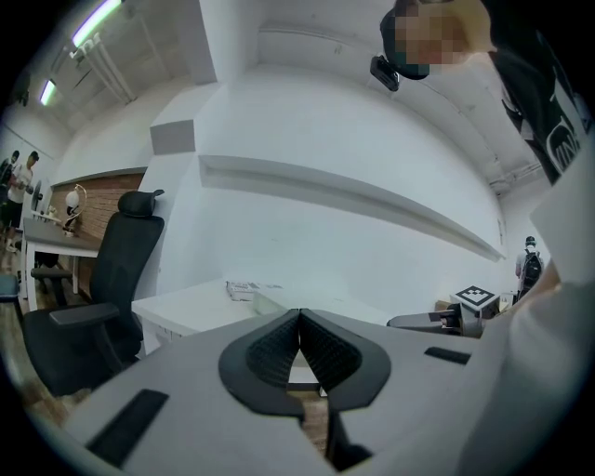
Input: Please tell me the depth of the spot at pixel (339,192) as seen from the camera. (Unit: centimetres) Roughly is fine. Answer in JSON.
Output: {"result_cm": 95}
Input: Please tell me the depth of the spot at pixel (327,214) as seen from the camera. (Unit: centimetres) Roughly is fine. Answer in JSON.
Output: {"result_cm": 92}
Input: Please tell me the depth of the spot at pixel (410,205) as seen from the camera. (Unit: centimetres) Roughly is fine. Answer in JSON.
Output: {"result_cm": 93}
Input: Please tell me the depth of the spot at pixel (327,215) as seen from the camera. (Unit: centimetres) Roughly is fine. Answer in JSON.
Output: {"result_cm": 91}
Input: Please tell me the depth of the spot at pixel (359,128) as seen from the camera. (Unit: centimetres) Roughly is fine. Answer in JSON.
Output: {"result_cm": 90}
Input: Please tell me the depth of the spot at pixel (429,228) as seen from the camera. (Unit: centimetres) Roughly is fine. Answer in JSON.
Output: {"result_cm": 102}
